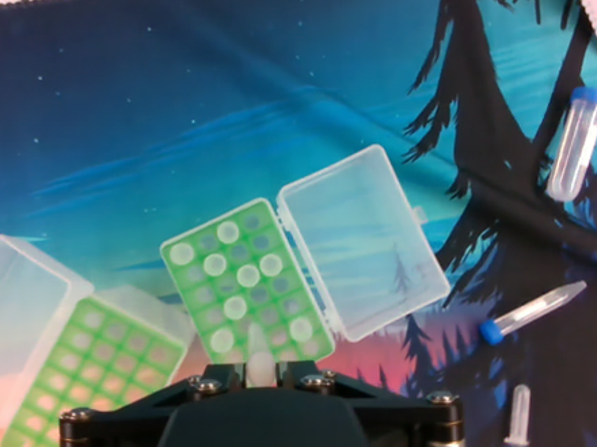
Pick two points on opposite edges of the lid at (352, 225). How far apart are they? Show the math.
Real size ≈ 15.5 cm
Opposite edges: (326, 170), (397, 319)
Size in the image = sqrt((397 - 326)^2 + (319 - 170)^2) = 165 px
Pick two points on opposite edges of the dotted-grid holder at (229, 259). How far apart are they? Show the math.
Real size ≈ 8.5 cm
Opposite edges: (194, 322), (301, 272)
Size in the image = sqrt((301 - 194)^2 + (322 - 272)^2) = 118 px
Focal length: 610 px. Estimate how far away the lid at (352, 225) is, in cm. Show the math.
Depth = focal length * real size / size in the image = 610 * 15.5 / 165 = 57.3 cm
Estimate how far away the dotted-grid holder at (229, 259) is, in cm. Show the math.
Depth = focal length * real size / size in the image = 610 * 8.5 / 118 = 43.9 cm
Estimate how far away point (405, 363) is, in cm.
57.5
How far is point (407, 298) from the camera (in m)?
0.573
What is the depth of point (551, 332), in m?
0.576
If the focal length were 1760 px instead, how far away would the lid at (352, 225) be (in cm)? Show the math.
Depth = focal length * real size / size in the image = 1760 * 15.5 / 165 = 165.3 cm
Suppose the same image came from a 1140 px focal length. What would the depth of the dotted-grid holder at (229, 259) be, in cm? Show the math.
Depth = focal length * real size / size in the image = 1140 * 8.5 / 118 = 82.1 cm
